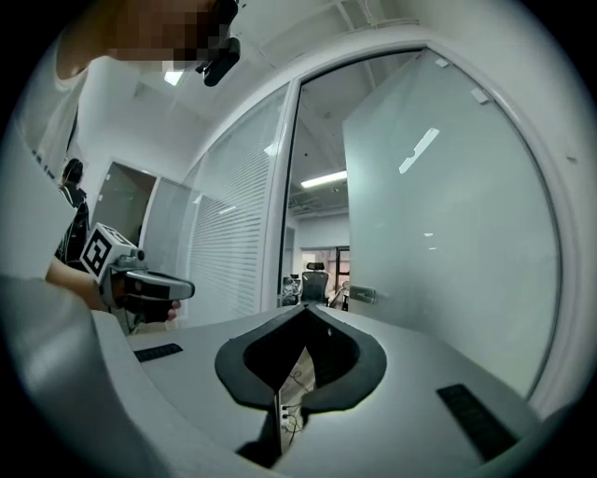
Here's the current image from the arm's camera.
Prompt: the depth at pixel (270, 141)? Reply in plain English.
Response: Somewhere near 595 millimeters.

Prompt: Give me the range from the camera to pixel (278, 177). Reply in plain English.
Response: Somewhere near 500 millimeters.

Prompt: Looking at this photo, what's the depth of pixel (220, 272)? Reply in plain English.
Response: Maybe 618 millimeters.

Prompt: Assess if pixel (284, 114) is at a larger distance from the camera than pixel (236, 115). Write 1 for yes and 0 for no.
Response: 0

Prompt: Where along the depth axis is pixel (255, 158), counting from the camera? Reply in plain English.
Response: 641 millimeters, roughly.

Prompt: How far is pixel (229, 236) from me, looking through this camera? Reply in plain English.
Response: The depth is 618 millimeters.

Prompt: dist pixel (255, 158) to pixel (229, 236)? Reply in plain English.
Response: Around 409 millimeters.

